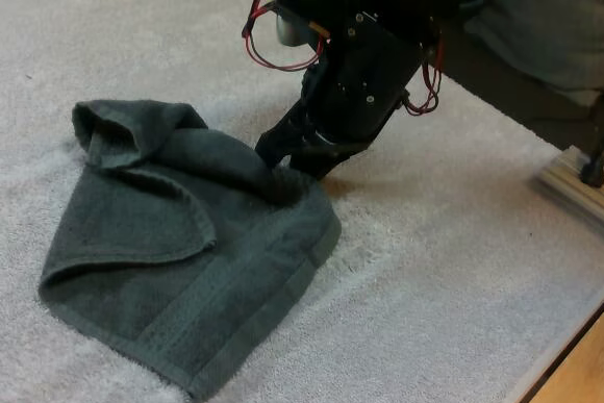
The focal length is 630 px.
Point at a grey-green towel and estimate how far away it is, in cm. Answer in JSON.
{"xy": [189, 245], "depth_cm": 43.3}
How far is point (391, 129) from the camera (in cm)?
59.5
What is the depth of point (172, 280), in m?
0.41
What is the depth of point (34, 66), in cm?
52.9
